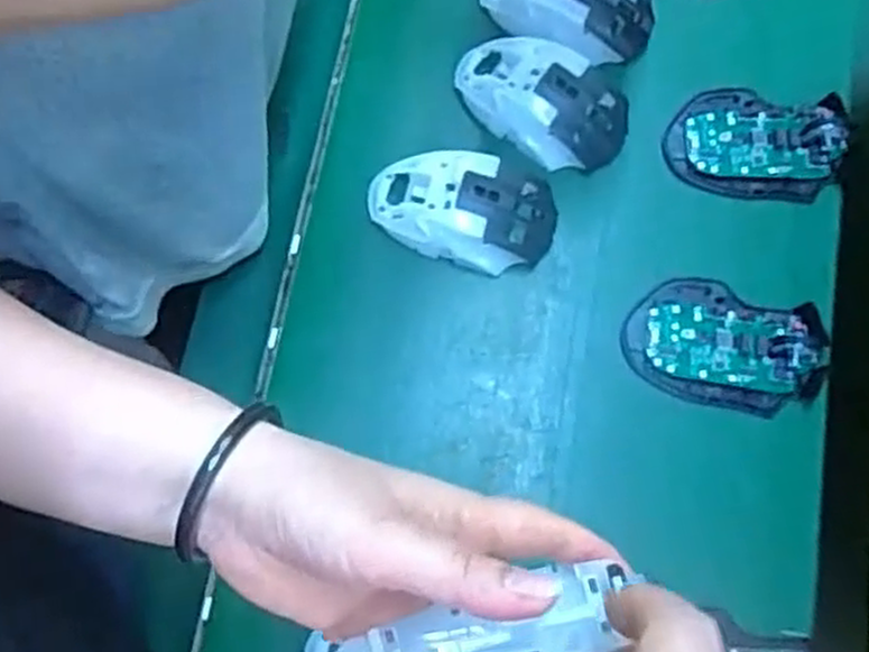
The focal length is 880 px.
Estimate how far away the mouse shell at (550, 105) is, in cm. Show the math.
Endpoints: (466, 52), (619, 152)
Physical span: about 11.7 cm
Span in pixels = sqrt((619 - 466)^2 + (152 - 52)^2) = 183 px
Depth = focal length * physical span / span in pixels = 880 * 11.7 / 183 = 56.3 cm
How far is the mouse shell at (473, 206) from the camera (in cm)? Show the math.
Endpoints: (371, 179), (553, 235)
Physical span: about 11.8 cm
Span in pixels = sqrt((553 - 371)^2 + (235 - 179)^2) = 190 px
Depth = focal length * physical span / span in pixels = 880 * 11.8 / 190 = 54.7 cm
